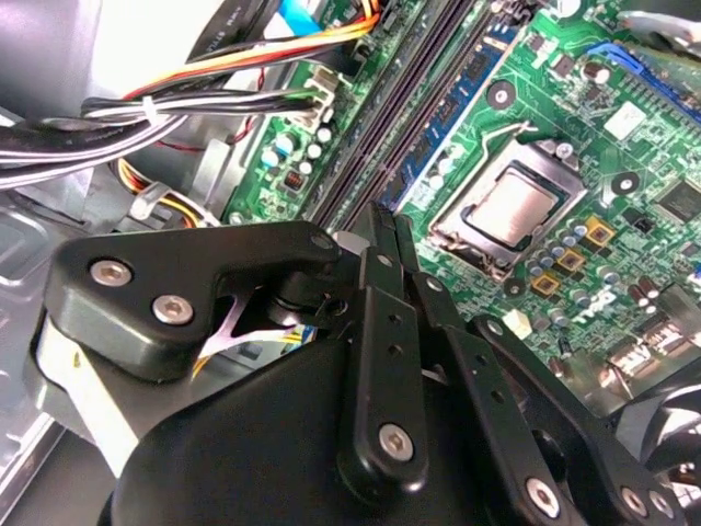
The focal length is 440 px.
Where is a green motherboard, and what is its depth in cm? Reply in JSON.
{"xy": [597, 289], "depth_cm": 23.7}
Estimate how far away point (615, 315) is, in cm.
24.6
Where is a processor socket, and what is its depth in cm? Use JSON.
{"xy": [509, 203], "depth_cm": 20.5}
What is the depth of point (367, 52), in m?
0.164
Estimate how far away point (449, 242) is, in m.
0.223
